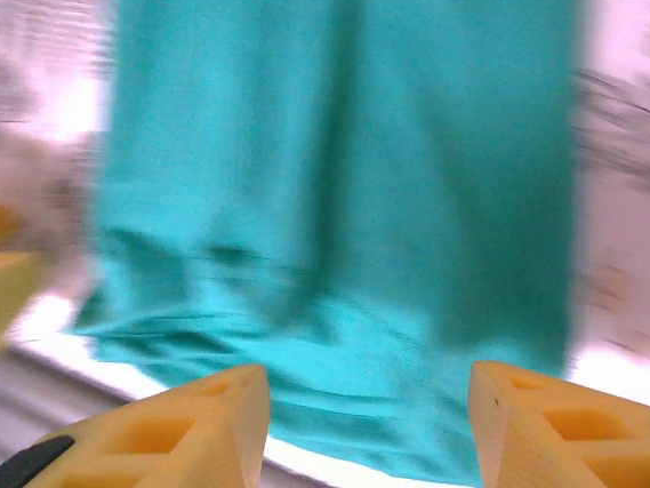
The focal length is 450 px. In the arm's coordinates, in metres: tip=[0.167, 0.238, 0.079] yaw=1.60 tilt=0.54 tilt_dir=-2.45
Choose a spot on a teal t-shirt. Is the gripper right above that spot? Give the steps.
Teal t-shirt: pixel (336, 182)
Spot straight below the gripper: (432, 313)
Gap right in the picture ~ -0.034 m
Gap up in the picture ~ 0.046 m
Picture right, in the arm's axes = (cos(yaw), sin(yaw)) = (cos(1.60), sin(1.60)) = (-0.029, 1.000)
Picture up, in the arm's axes = (-sin(yaw), cos(yaw)) = (-1.000, -0.029)
Move = gap right * picture right + gap up * picture up = -0.034 * (-0.029, 1.000) + 0.046 * (-1.000, -0.029) = (-0.045, -0.035) m
New position = tip + move = (0.167, 0.238) + (-0.045, -0.035) = (0.122, 0.203) m
Distance to move = sqrt((-0.045)**2 + (-0.035)**2) = 0.057 m
Lined up (within 0.02 m)? 0.057 >= 0.02, so no
